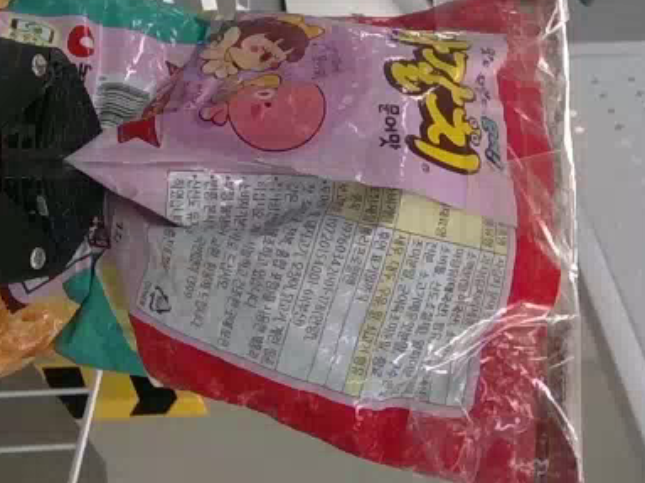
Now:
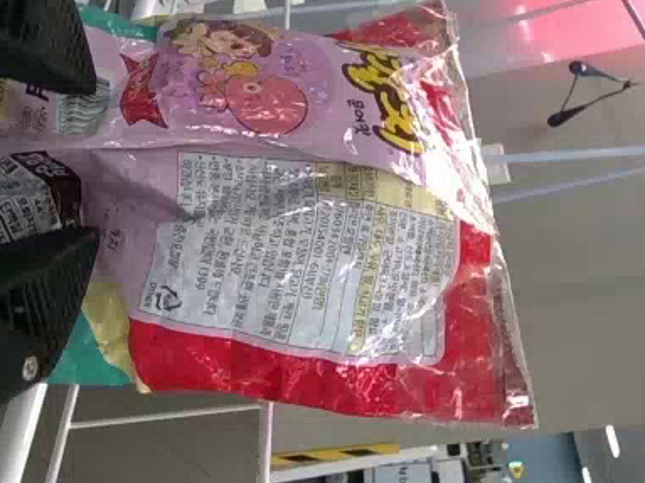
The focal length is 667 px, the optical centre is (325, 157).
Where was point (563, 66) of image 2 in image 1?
hidden
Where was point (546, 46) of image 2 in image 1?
hidden
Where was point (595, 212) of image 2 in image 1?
hidden
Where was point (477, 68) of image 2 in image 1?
hidden
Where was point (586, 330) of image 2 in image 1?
hidden
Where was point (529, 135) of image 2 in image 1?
hidden
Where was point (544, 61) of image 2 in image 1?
hidden
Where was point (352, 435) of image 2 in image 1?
out of view
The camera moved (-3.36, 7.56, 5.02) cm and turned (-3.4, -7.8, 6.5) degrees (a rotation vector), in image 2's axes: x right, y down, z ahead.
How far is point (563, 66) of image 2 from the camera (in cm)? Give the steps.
Same point in image 1: hidden, so can't triangulate
Estimated depth ≈ 171.5 cm
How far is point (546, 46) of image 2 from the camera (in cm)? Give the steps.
Same point in image 1: hidden, so can't triangulate
Estimated depth ≈ 178.9 cm
